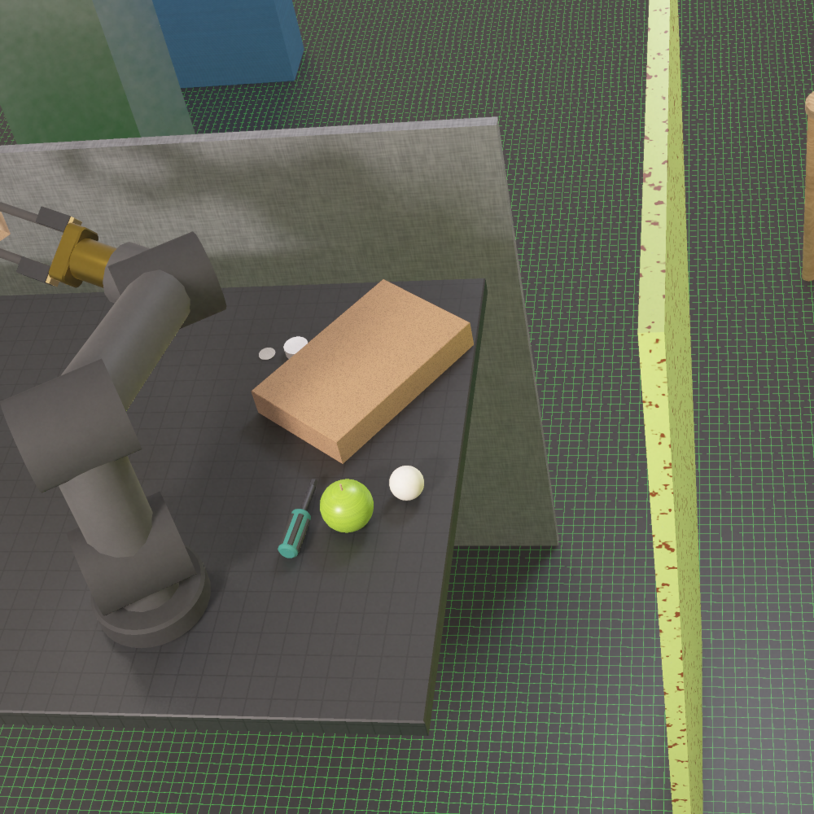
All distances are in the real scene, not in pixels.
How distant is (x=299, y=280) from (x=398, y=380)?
0.569 m

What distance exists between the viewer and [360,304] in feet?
6.727

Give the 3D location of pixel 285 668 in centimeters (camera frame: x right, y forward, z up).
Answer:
(-13.9, 171.0, -29.8)

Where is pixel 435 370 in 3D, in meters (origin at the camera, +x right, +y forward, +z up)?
(0.038, 1.979, 0.048)

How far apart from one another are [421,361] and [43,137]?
1.925 metres

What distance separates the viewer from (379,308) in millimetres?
2039

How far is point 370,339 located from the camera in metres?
2.000

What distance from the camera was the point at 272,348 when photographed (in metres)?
2.079

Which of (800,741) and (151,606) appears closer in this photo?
(151,606)

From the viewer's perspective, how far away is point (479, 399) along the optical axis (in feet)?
8.560

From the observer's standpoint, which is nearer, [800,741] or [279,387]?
[279,387]

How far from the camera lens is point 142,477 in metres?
1.953

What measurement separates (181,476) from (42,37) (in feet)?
5.777

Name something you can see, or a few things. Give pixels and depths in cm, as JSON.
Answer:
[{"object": "screwdriver", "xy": [297, 526], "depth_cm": 181.9}, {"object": "cap", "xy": [294, 346], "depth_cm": 205.8}]

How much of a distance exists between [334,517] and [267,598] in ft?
0.409

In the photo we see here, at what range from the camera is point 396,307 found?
80.11 inches

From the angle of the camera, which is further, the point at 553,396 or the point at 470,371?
the point at 553,396

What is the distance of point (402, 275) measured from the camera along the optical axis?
2417mm
